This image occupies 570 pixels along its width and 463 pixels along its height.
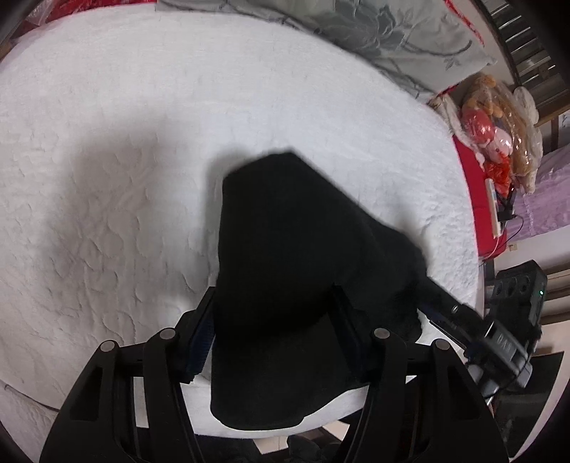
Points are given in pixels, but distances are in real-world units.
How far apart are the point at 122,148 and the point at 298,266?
0.145m

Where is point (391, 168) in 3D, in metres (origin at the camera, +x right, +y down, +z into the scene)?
(0.139, -0.079, 0.231)

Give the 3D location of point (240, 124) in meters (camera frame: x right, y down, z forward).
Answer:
(-0.029, -0.087, 0.158)

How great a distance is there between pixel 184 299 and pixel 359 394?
0.198 metres

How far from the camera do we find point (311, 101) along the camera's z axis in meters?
0.199

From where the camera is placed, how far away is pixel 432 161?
30.0cm

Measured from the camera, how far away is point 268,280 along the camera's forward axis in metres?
0.119

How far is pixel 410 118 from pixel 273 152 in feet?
1.077

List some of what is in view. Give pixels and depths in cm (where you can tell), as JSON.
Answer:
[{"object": "folded black pants", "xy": [285, 270], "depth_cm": 12.3}, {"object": "white quilted bed", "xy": [117, 185], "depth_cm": 11.3}, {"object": "pillow", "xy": [374, 39]}]

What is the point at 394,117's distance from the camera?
27.5cm

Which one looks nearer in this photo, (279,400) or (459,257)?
(279,400)

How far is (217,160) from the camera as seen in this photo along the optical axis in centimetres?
14.5

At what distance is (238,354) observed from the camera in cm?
10.5

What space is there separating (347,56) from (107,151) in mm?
394

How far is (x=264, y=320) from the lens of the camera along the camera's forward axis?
0.113 m

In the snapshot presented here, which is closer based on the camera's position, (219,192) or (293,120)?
(219,192)

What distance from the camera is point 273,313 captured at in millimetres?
115

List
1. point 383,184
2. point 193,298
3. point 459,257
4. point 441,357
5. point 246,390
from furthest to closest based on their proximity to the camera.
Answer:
1. point 459,257
2. point 383,184
3. point 193,298
4. point 246,390
5. point 441,357
